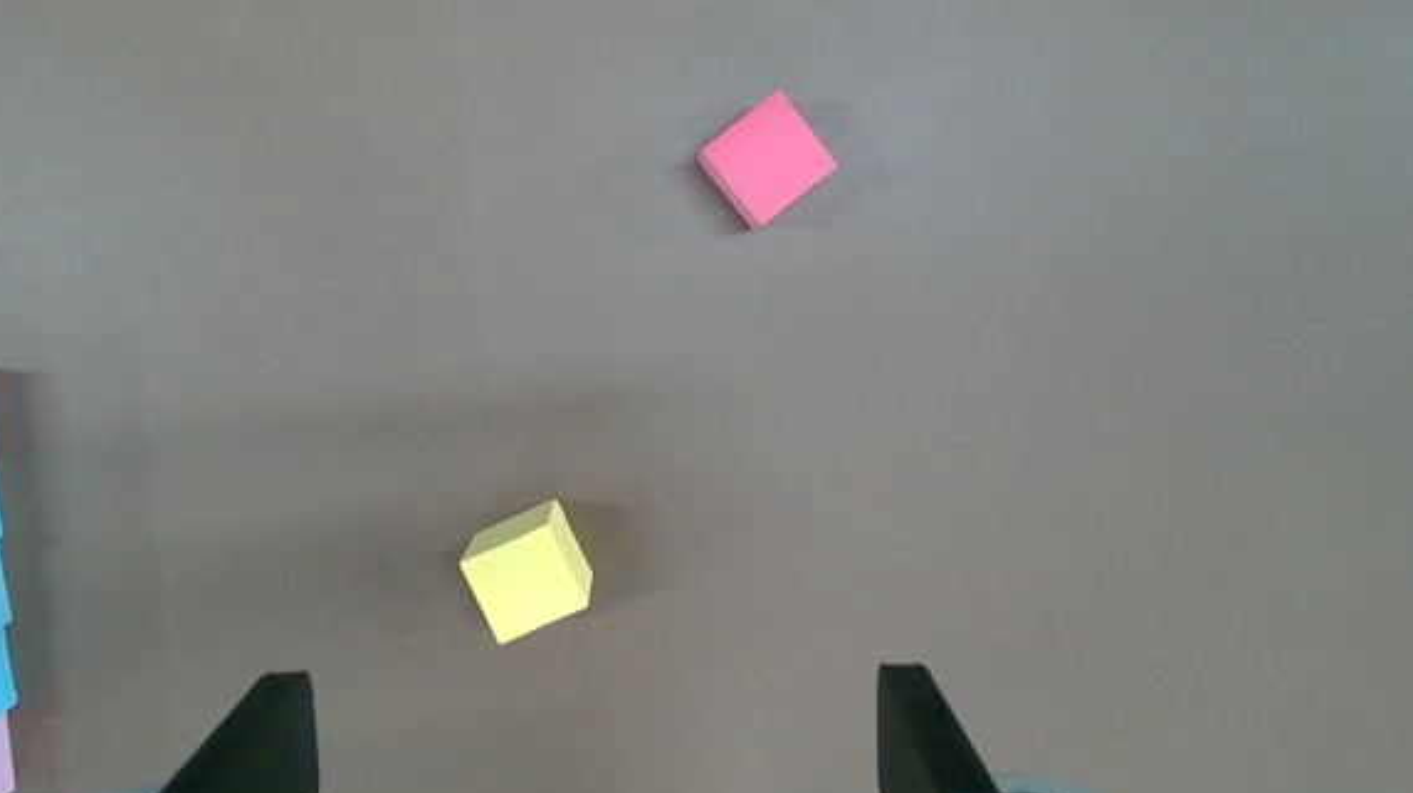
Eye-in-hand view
Measuring how far the red cube seen at <769, 159> is from the loose yellow cube seen at <524, 574>, with the tape's end hooked on the loose yellow cube seen at <524, 574>, which way does the tape run across the photo: left or right?
Right.
Would sliding the red cube seen at <769, 159> rightward in the image start closing the horizontal gap to the loose yellow cube seen at <524, 574>?
No.
